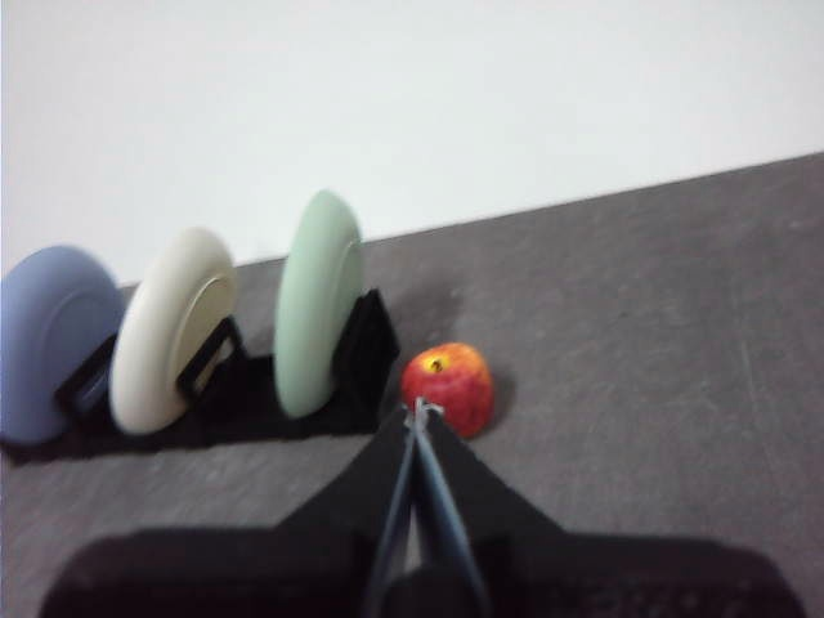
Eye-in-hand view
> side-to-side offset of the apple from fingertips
right by 2.0 cm
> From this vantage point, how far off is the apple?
43.3 cm
